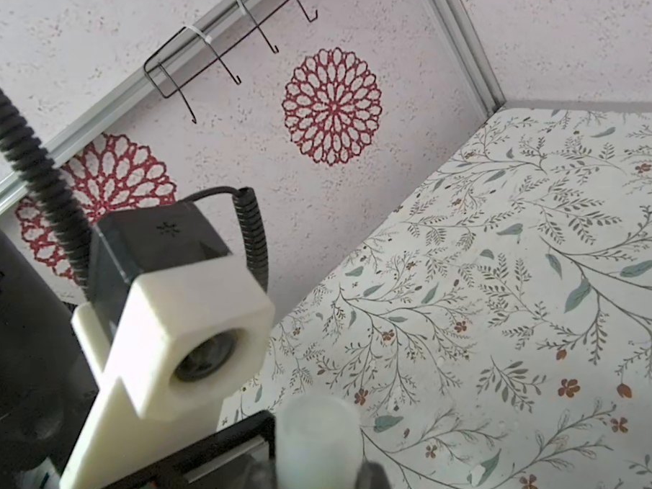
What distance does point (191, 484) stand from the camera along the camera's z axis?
149 mm

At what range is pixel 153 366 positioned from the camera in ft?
0.36

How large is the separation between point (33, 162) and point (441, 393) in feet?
1.37

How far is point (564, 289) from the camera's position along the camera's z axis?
47.1 centimetres

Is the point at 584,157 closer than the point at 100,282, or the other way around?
the point at 100,282

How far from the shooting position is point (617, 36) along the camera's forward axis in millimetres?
592

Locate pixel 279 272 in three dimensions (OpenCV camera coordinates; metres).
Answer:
(-0.077, 0.041, 0.804)

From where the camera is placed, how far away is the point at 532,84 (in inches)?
30.37

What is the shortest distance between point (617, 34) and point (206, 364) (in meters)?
0.67

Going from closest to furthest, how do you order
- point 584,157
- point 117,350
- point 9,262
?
1. point 117,350
2. point 9,262
3. point 584,157

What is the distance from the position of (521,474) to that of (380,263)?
34.9cm

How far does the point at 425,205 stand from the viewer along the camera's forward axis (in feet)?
2.38

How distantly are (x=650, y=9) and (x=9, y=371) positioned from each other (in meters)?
0.67

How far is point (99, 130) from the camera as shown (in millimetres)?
624

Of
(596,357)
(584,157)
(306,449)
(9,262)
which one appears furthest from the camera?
(584,157)

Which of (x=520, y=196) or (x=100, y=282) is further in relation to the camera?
(x=520, y=196)

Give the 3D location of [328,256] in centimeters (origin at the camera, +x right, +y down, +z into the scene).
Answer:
(0.3, 1.6, 82.9)

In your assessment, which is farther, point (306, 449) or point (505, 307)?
point (505, 307)

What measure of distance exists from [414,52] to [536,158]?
27.6 centimetres

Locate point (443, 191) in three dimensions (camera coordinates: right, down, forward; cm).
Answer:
(17.4, -7.6, 72.1)

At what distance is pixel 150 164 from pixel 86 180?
3.43 inches

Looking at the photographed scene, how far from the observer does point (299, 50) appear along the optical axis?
0.72 m

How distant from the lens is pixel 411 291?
603mm
